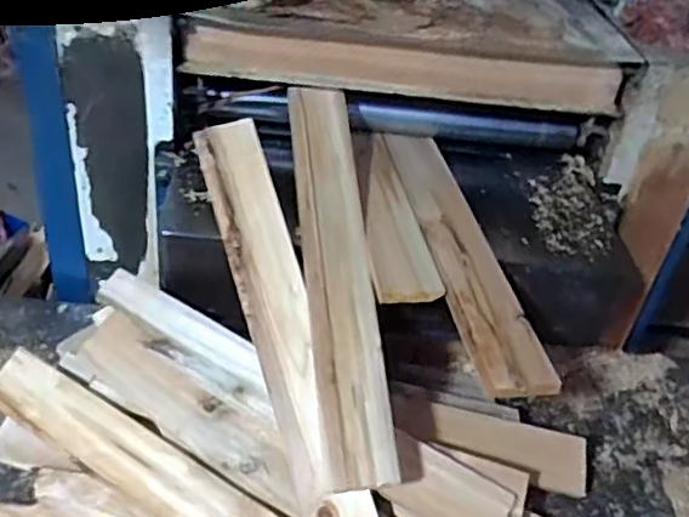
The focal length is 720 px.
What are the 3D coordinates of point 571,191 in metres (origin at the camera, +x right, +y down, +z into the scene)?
(0.295, -0.087, 0.930)

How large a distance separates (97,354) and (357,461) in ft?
1.000

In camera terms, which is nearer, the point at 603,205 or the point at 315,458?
the point at 315,458

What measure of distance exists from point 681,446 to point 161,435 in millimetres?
672

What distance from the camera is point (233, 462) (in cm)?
71.0

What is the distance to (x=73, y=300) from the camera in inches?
40.15

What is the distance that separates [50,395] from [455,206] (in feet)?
1.622

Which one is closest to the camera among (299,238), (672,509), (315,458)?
(315,458)

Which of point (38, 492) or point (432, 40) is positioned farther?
point (432, 40)

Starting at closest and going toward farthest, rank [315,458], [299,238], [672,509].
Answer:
[315,458], [299,238], [672,509]

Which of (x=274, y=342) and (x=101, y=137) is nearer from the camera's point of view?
(x=274, y=342)

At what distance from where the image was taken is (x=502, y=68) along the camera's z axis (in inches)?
33.07

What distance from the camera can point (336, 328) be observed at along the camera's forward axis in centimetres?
71.6

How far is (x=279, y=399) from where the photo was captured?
70.6 cm

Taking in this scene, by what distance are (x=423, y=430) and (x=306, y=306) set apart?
21.9 centimetres

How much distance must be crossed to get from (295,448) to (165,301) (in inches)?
8.77

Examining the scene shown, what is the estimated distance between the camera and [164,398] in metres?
0.740

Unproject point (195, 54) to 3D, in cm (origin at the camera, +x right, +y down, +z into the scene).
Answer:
(-17.4, -24.0, 84.1)

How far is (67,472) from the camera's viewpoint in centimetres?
75.1

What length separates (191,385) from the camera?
74.0 centimetres

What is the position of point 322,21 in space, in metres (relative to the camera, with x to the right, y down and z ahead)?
(-0.026, -0.278, 0.839)

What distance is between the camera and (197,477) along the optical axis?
0.699m

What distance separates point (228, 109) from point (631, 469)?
687 mm
